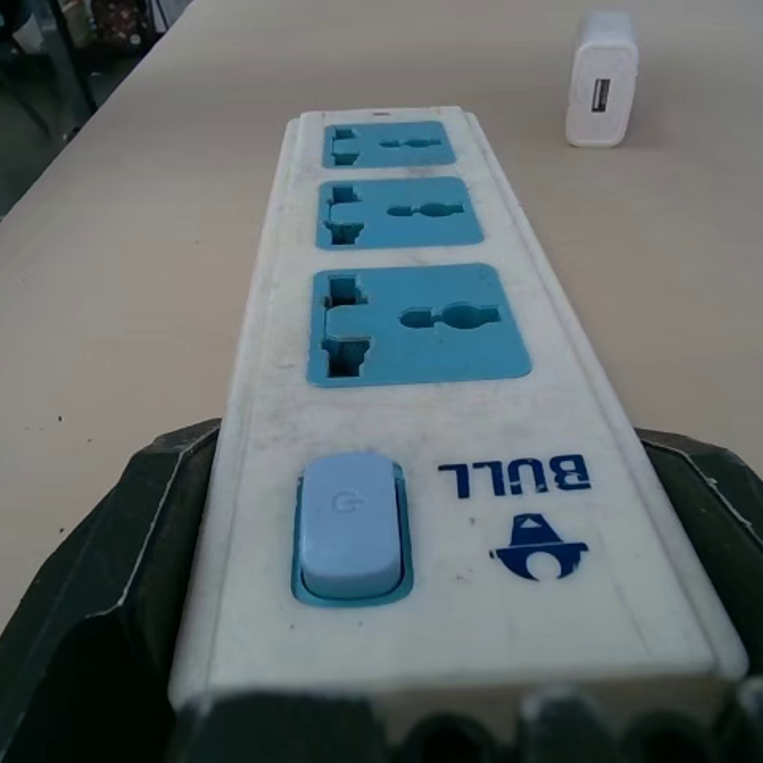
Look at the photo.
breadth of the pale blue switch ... 11 mm.
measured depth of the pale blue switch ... 68 mm.
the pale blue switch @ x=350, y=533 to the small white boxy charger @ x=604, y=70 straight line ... 225 mm.
